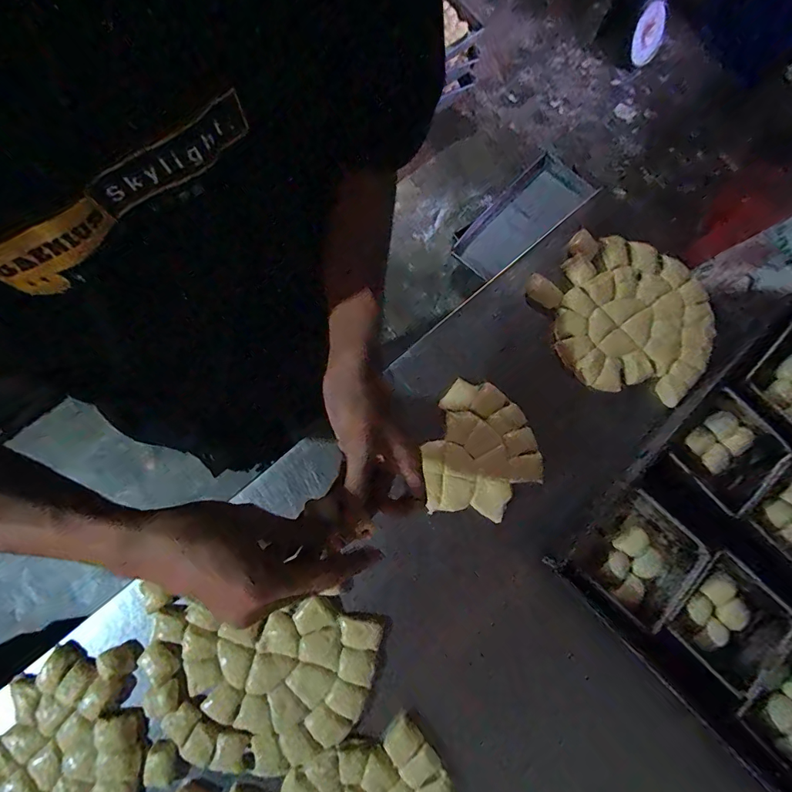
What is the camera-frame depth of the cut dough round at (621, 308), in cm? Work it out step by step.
Edge pixels: (566, 246), (699, 380)
Real size across the view ≈ 23.9 cm
Apparent size = √((699 - 566)² + (380 - 246)²) = 189 px
Focal length ≈ 430 px
Depth = focal length × real size / apparent size = 430 × 23.9 / 189 = 54.4 cm
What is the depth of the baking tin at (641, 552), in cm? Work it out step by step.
Edge pixels: (613, 509), (697, 584)
Real size across the view ≈ 13.0 cm
Apparent size = √((697 - 613)² + (584 - 509)²) = 113 px
Depth = focal length × real size / apparent size = 430 × 13.0 / 113 = 49.5 cm
